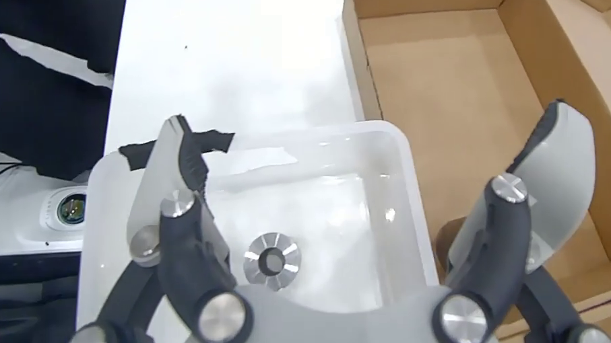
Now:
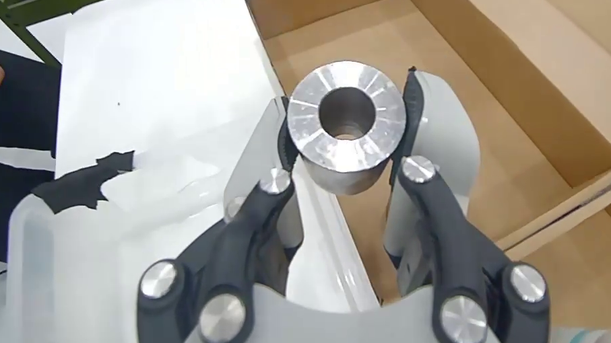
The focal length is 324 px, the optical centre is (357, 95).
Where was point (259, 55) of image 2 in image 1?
[338, 34]
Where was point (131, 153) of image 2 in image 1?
[231, 136]
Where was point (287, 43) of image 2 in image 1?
[371, 30]
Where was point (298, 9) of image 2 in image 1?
out of view
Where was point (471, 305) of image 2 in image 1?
on the gripper
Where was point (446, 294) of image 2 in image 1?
on the gripper
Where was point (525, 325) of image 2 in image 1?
on the gripper
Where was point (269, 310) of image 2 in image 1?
on the gripper
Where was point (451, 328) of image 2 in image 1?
on the gripper
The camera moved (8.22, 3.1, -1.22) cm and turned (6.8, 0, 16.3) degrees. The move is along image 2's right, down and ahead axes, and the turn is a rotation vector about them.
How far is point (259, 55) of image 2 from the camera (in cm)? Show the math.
In image 1: (338, 34)
Lens distortion: small
Without the rotation = (338, 34) rotated by (-6.8, 0, -16.3) degrees = (328, 80)
Shift in x = 328 - 259 = 69 px
Pixels from centre = 328 - 357 = -29 px
Depth = (focal length · move right - pixels from centre · move ahead) / shift = (324 · 8.22 - (-29) · (-1.22)) / 69 = (2663.28 - 35.38) / 69 = 2627.9 / 69 = 38.1 cm
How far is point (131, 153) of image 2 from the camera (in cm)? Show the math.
In image 1: (231, 136)
Lens distortion: small
Without the rotation = (231, 136) rotated by (-6.8, 0, -16.3) degrees = (250, 210)
Shift in x = 250 - 131 = 119 px
Pixels from centre = 250 - 357 = -107 px
Depth = (focal length · move right - pixels from centre · move ahead) / shift = (324 · 8.22 - (-107) · (-1.22)) / 119 = (2663.28 - 130.54) / 119 = 2532.74 / 119 = 21.3 cm
